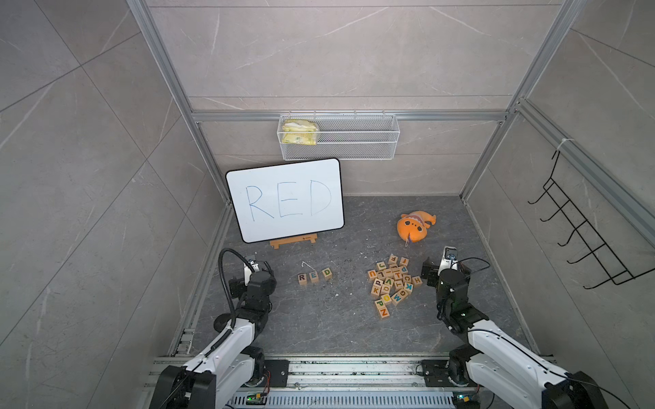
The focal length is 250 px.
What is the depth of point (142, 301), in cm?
73.2
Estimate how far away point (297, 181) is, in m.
0.942
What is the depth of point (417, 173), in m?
1.180
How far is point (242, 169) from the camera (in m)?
0.887
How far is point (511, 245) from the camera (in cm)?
97.5
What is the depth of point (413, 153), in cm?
108.7
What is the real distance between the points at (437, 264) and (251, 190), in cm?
77.9
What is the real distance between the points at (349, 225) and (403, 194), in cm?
35.3
